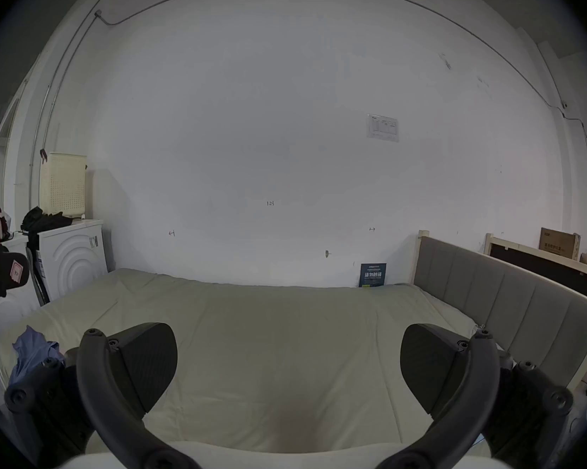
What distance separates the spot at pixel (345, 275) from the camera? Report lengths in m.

1.192

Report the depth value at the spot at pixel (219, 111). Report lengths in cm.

101.9

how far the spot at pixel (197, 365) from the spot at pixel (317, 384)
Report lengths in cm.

34.5

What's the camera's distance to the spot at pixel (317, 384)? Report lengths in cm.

44.2

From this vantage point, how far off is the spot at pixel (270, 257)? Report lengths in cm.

116.3

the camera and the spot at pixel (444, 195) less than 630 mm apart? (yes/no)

No.

